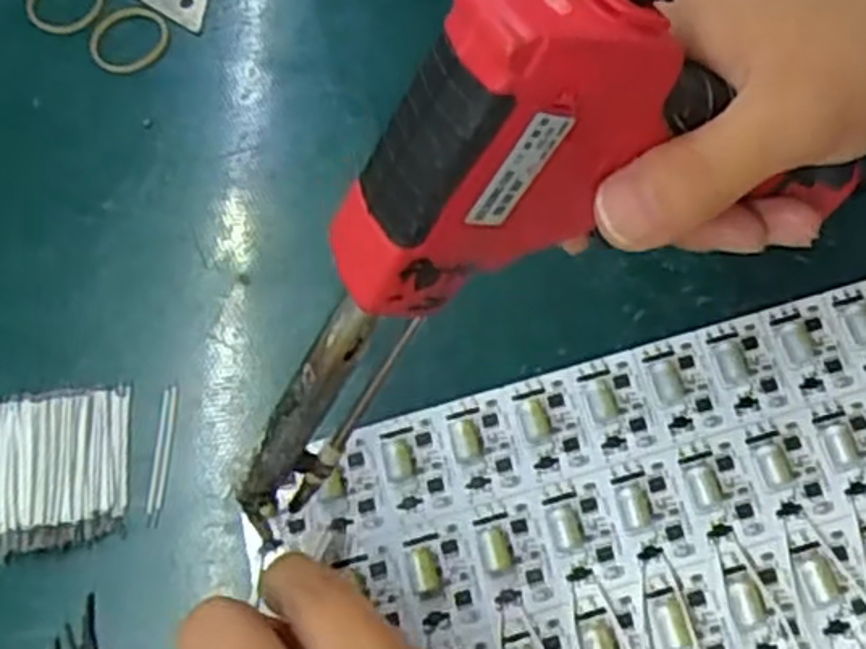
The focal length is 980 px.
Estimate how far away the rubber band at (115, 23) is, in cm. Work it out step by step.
Edge pixels: (89, 40), (170, 40)
Physical size ≈ 3.3 cm
Size in the image = 170 − 89 = 81 px
Distance from the camera = focal length × physical size / size in the image = 980 × 3.3 / 81 = 39.9 cm
